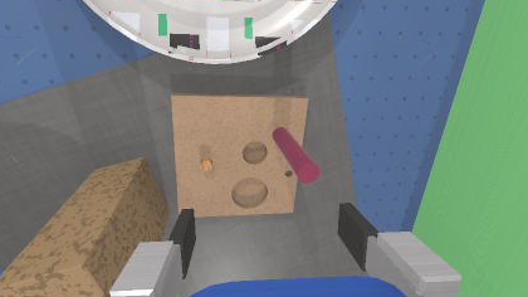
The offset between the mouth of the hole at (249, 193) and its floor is 7mm.
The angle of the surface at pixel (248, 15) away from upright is 90°.
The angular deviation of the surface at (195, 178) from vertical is 90°.
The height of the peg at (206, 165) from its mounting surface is 7mm.
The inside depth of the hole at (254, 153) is 8mm.
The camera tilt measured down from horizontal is 64°.
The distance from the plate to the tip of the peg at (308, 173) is 69mm.
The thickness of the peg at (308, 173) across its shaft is 15mm.
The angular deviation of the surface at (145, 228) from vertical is 0°.
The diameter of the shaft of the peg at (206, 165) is 10mm.
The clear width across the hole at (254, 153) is 22mm.
